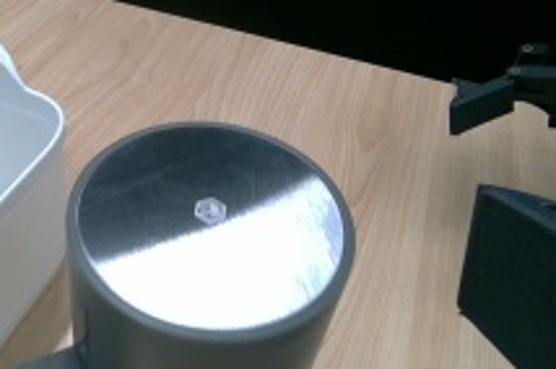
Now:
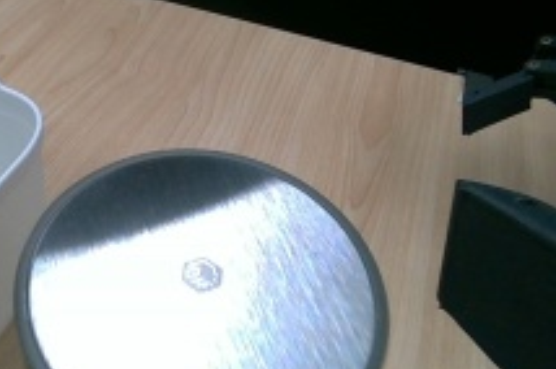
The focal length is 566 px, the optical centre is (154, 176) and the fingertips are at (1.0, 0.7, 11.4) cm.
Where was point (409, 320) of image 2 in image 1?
[401, 307]
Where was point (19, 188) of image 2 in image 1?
[41, 181]
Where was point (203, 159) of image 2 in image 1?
[217, 131]
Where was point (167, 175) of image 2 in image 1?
[183, 144]
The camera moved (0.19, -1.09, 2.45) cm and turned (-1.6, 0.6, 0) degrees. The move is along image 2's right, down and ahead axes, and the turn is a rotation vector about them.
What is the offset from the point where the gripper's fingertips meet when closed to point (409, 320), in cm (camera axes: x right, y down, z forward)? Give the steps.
Same point in image 1: (401, 307)
Lens distortion: small
Without the rotation = (401, 307) rotated by (1.6, -0.6, 0) degrees = (393, 290)
Disparity in y = 290 - 320 = -30 px
Pixels from centre = 290 - 176 = 114 px
Depth = (focal length × move down - pixels from centre × move ahead) / disparity = (566 × (-1.09) - 114 × 2.45) / (-30) = (-616.94 - 279.3) / (-30) = -896.24 / (-30) = 29.9 cm
Right of the camera ≈ 13.6 cm
Down from the camera ≈ 7.7 cm
Offset = (right, down, depth) - fingertips = (13.6, 7.7, 29.9) - (1.0, 0.7, 11.4) = (12.6, 7.0, 18.5) cm
Would closing now pinch that exact spot? no
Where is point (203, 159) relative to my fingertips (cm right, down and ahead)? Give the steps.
Same point in image 1: (217, 131)
Lens distortion: small
Without the rotation = (217, 131) rotated by (1.6, -0.6, 0) degrees = (211, 115)
Disparity in y = 115 - 159 = -44 px
Pixels from centre = 115 - 176 = -61 px
Depth = (focal length × move down - pixels from centre × move ahead) / disparity = (566 × (-1.09) - (-61) × 2.45) / (-44) = (-616.94 - (-149.45)) / (-44) = -467.49 / (-44) = 10.6 cm
Right of the camera = (x - centre x) × depth / focal length = (203 - 154) × 10.6 / 566 = 0.9 cm
Down from the camera = (y - centre y) × depth / focal length = (159 - 176) × 10.6 / 566 = -0.3 cm
Offset = (right, down, depth) - fingertips = (0.9, -0.3, 10.6) - (1.0, 0.7, 11.4) = (-0.1, -1.0, -0.8) cm
Would closing now pinch that exact spot? maybe
